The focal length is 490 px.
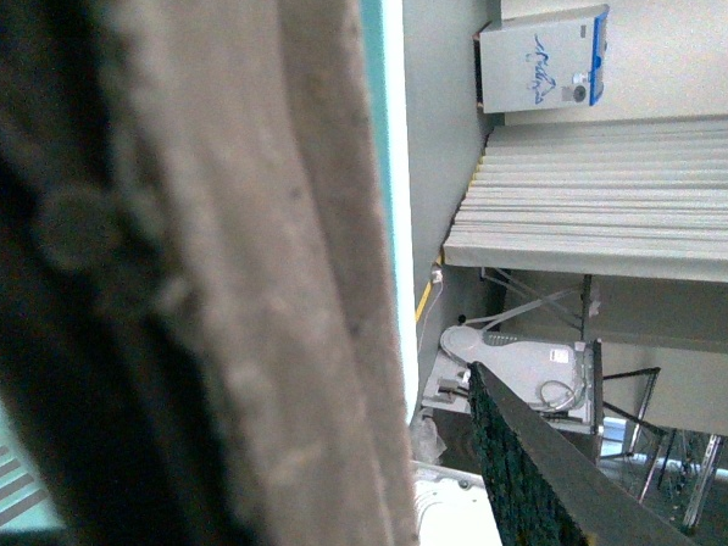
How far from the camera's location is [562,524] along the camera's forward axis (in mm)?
65

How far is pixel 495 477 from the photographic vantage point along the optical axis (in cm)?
8.6

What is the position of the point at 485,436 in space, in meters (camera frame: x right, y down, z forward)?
(0.022, 0.030, 0.090)

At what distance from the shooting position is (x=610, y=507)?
0.063 m

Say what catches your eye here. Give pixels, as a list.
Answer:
- blurred brown band (287, 217)

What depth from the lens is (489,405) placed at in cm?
8.7

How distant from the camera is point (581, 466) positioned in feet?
0.230

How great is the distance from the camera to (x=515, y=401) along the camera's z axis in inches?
3.40

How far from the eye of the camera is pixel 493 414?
8.6 cm

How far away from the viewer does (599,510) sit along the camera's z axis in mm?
62
